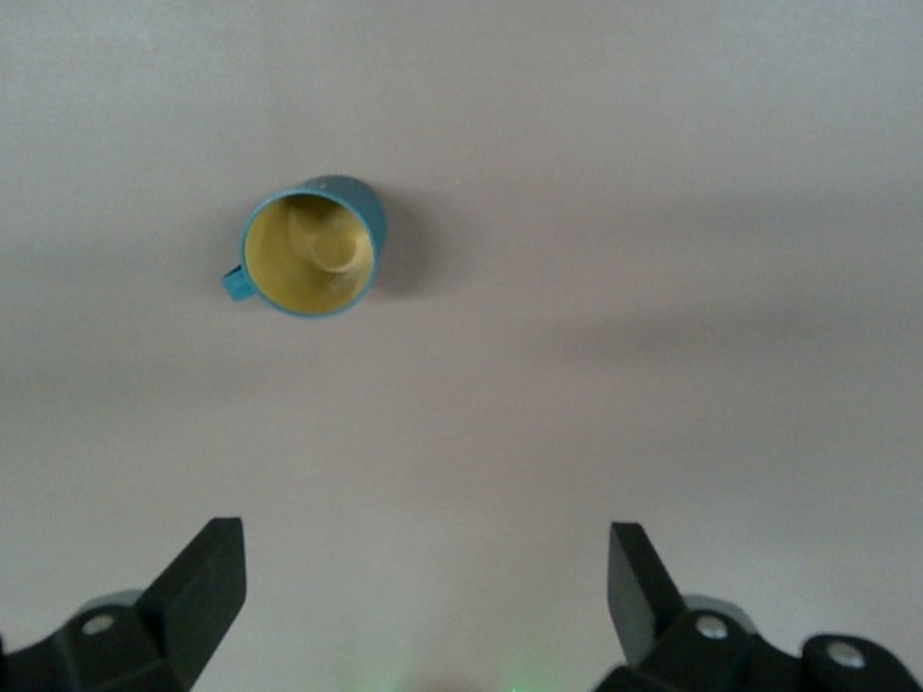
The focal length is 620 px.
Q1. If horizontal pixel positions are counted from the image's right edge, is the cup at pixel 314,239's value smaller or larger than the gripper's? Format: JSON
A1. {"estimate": "larger"}

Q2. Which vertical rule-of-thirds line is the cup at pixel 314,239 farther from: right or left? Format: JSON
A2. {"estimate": "right"}

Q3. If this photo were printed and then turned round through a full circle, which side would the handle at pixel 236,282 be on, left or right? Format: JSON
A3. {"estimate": "left"}

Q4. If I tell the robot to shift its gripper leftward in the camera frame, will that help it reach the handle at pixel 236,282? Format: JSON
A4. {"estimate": "yes"}

